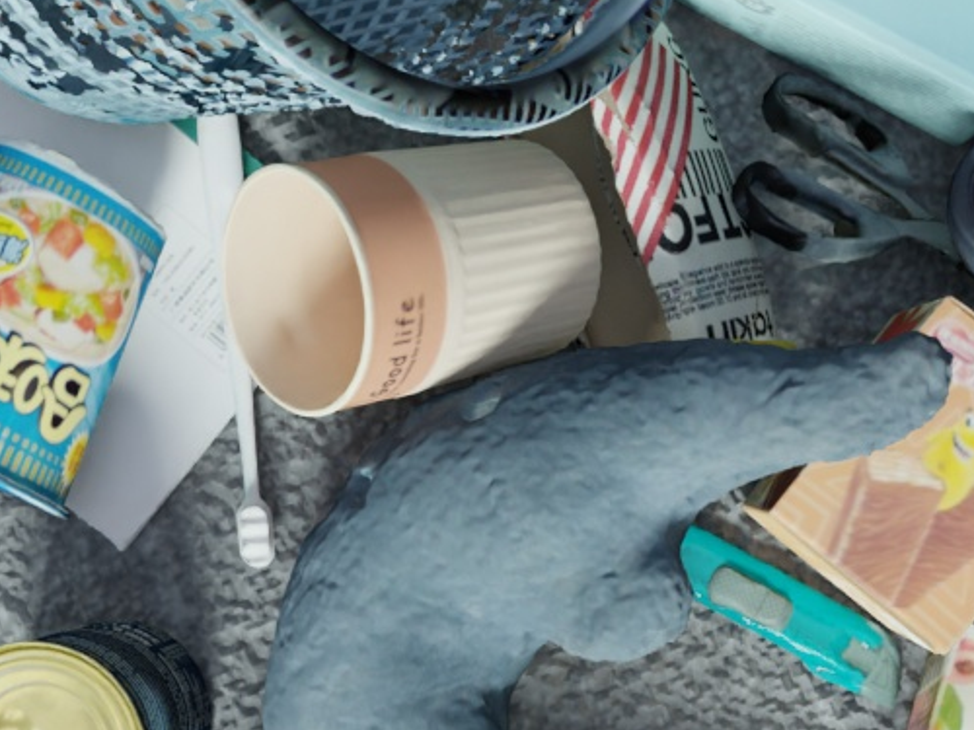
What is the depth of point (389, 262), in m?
0.585
